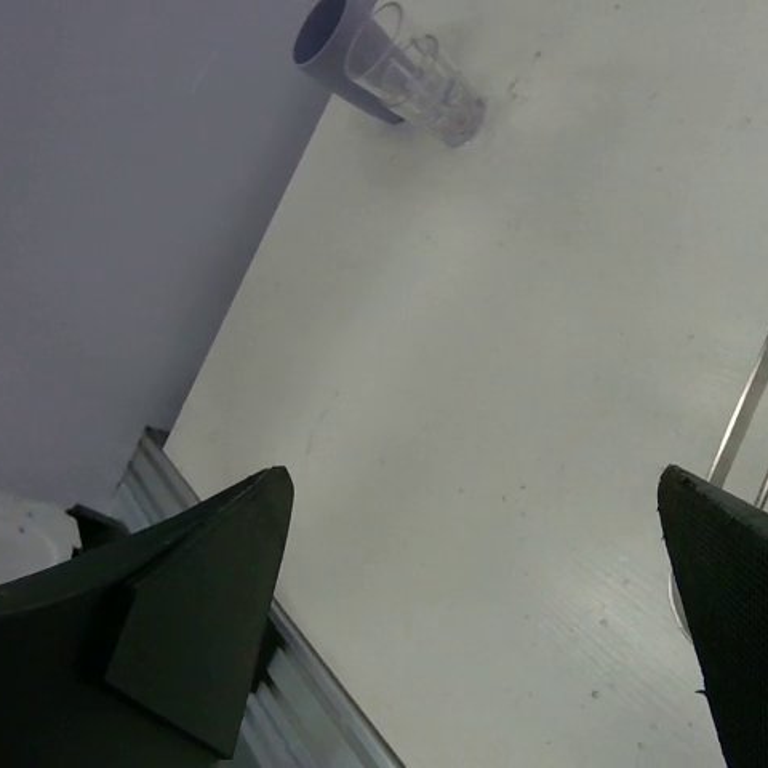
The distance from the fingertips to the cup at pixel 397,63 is 43.2 centimetres.
